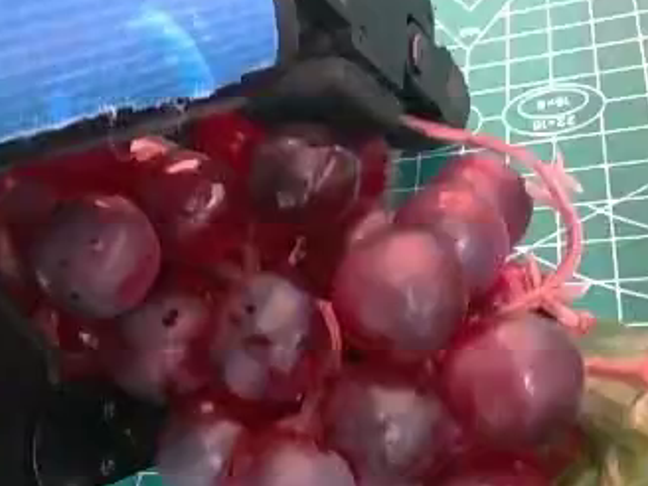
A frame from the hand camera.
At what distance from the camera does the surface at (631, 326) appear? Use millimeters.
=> 125
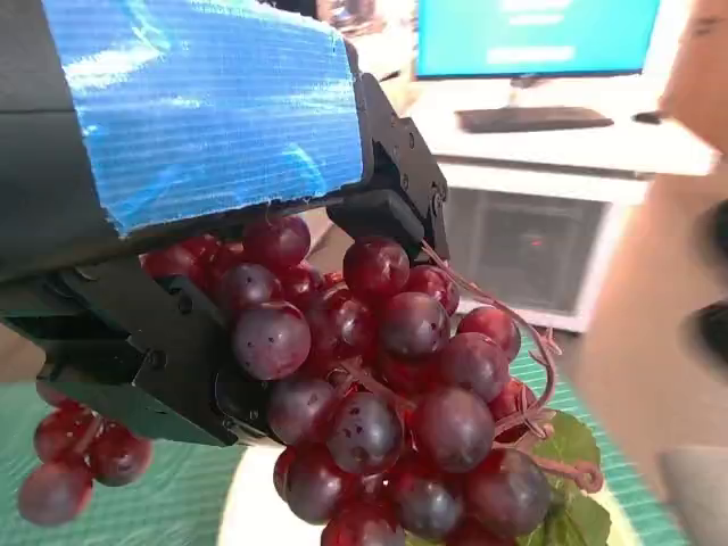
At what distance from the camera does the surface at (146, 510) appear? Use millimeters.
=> 318
